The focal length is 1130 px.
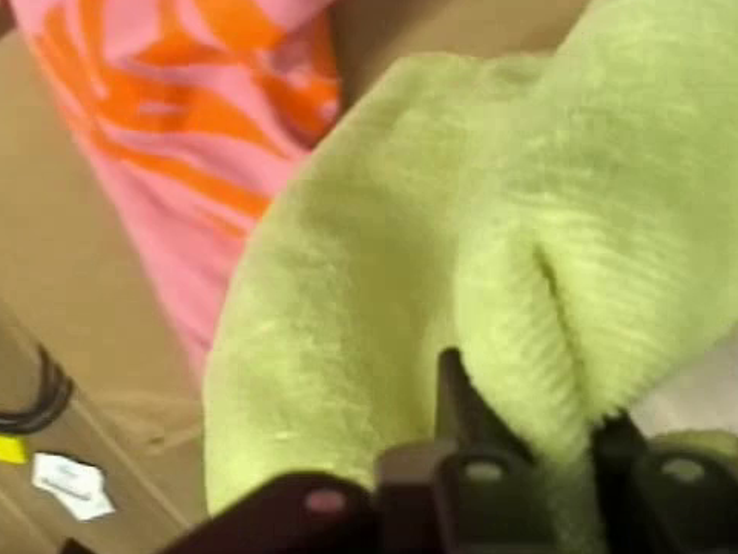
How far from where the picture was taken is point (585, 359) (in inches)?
5.82

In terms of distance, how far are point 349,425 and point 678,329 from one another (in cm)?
5.4

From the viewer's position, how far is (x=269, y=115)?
38.2cm

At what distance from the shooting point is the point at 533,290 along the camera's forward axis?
0.487 feet

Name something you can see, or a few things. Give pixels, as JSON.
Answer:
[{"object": "looped cable", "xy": [5, 421]}, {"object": "yellow-green cloth", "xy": [350, 283]}]

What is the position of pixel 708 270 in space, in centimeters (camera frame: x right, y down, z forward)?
(4.4, -0.1, 14.8)

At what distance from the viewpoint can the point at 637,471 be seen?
13.0 cm

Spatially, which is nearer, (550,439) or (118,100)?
(550,439)

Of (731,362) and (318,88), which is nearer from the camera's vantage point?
(318,88)

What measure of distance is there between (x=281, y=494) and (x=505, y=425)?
0.037m

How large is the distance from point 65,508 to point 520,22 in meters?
0.811

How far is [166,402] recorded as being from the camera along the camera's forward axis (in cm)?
52.2

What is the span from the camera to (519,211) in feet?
0.500

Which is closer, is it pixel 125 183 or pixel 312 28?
pixel 312 28

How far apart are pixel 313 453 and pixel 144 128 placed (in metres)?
0.236

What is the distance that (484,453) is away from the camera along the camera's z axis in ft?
0.433

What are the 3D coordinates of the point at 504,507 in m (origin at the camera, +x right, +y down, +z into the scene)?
(0.014, 0.025, 0.121)

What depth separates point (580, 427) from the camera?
145 millimetres
